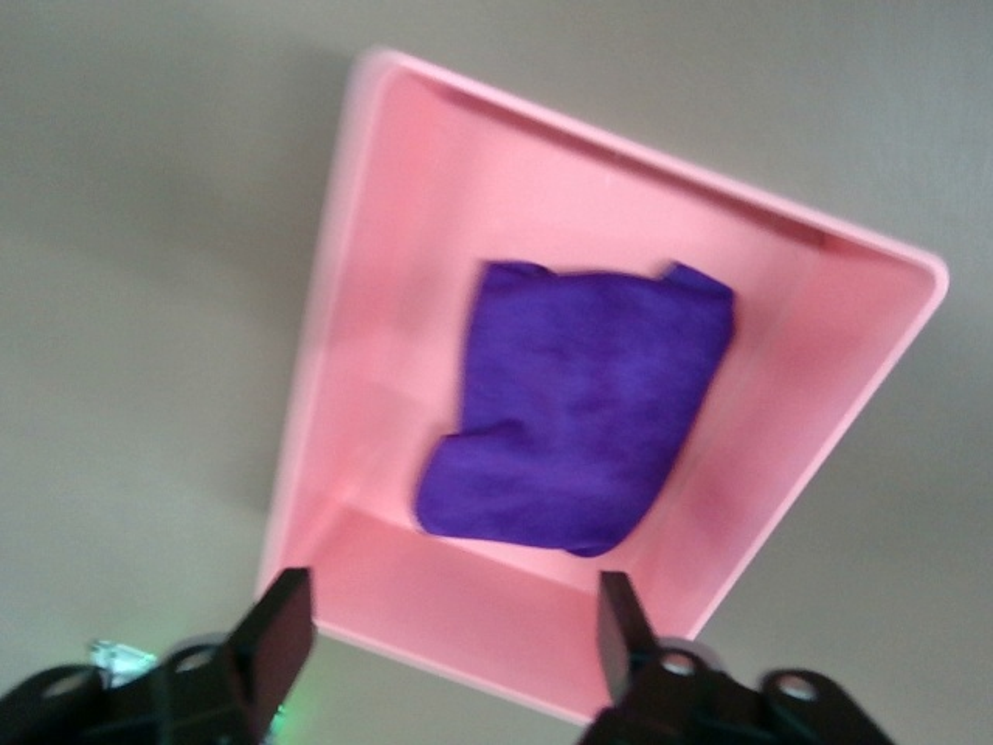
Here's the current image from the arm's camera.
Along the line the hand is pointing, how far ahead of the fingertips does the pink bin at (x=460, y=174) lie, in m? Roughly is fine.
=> 0.19 m forward.
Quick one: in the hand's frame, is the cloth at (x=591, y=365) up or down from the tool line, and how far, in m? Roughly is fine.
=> 0.04 m up.
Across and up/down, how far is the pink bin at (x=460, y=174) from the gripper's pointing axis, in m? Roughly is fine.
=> 0.01 m left / 0.15 m up.
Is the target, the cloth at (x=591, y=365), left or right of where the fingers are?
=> Right!
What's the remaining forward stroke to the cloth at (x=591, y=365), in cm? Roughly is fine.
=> Approximately 20 cm.
